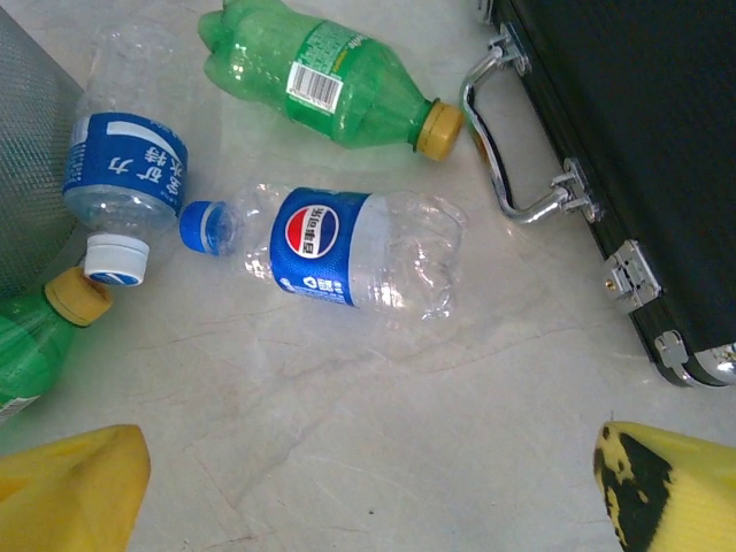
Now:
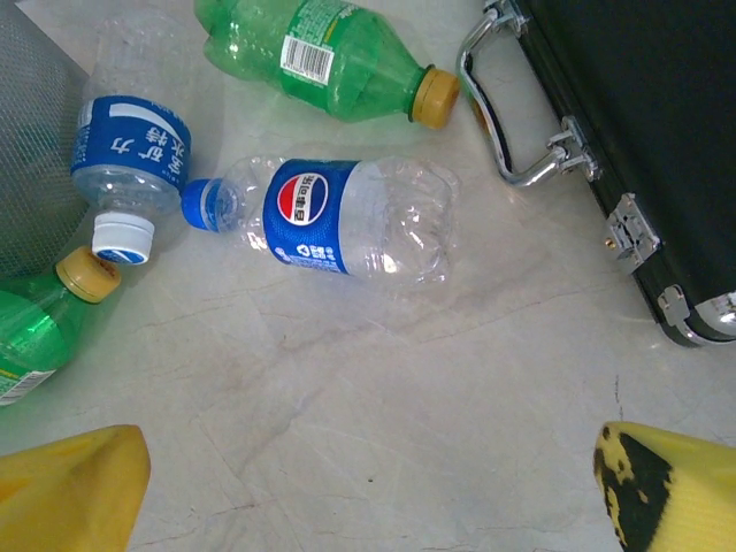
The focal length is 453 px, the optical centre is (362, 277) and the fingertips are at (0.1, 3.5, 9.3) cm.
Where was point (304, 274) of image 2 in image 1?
[305, 302]
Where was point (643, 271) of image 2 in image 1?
[641, 313]
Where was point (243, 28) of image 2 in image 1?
[249, 51]
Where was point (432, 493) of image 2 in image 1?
[433, 526]
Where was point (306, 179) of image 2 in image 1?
[315, 212]
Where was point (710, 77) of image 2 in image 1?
[707, 133]
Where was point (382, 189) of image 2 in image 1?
[394, 226]
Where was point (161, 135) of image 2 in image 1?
[160, 155]
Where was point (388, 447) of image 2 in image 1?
[389, 479]
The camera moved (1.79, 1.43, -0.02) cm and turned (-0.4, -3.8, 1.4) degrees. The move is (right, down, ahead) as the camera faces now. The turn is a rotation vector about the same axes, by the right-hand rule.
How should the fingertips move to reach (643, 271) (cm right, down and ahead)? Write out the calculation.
Match in image 1: (641, 313)
Lens distortion: small
Corrected for the turn = (641, 313) rotated by (0.4, 3.8, -1.4) degrees = (685, 304)
Disparity in x = 685 - 643 = 42 px
Pixels from centre = 685 - 362 = 323 px
Depth = (focal length * move right - pixels from centre * move ahead) / disparity = (453 * 1.79 - 323 * (-0.02)) / 42 = (810.87 - (-6.46)) / 42 = 817.33 / 42 = 19.5 cm
Right of the camera = (x - centre x) * depth / focal length = (643 - 362) * 19.5 / 453 = 12.1 cm
Down from the camera = (y - centre y) * depth / focal length = (271 - 277) * 19.5 / 453 = -0.3 cm
Offset = (right, down, depth) - fingertips = (12.1, -0.3, 19.5) - (0.1, 3.5, 9.3) = (12.0, -3.8, 10.2) cm
Is that point where the fingertips would close? no
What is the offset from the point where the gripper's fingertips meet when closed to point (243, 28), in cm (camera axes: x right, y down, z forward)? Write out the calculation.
Match in image 1: (249, 51)
Lens distortion: small
Corrected for the turn = (249, 51) rotated by (0.4, 3.8, -1.4) degrees = (275, 53)
Disparity in x = 275 - 243 = 32 px
Pixels from centre = 275 - 362 = -87 px
Depth = (focal length * move right - pixels from centre * move ahead) / disparity = (453 * 1.79 - (-87) * (-0.02)) / 32 = (810.87 - 1.74) / 32 = 809.13 / 32 = 25.3 cm
Right of the camera: about -6.7 cm
Down from the camera: about -14.1 cm
Offset = (right, down, depth) - fingertips = (-6.7, -14.1, 25.3) - (0.1, 3.5, 9.3) = (-6.8, -17.6, 16.0) cm
Is that point where the fingertips would close? no
